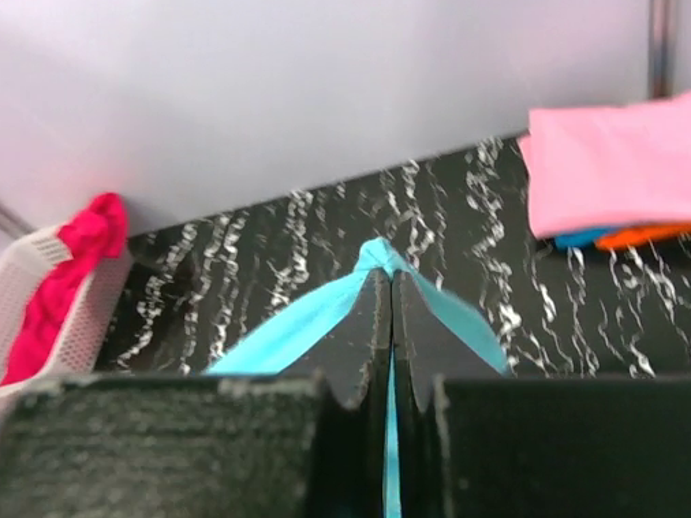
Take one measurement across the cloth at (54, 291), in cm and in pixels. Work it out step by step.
Real size ≈ 32.6 cm
Edges: (8, 360), (119, 197)
Size in pixels = √((119 − 8)² + (360 − 197)²) = 197 px
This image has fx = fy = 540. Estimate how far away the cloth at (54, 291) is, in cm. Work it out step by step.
Depth = focal length × real size / size in pixels = 540 × 32.6 / 197 = 89.4 cm
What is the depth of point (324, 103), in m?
0.868
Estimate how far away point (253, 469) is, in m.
0.031
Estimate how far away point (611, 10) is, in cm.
76.7
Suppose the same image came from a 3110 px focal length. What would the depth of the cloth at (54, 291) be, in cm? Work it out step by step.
Depth = focal length × real size / size in pixels = 3110 × 32.6 / 197 = 514.6 cm
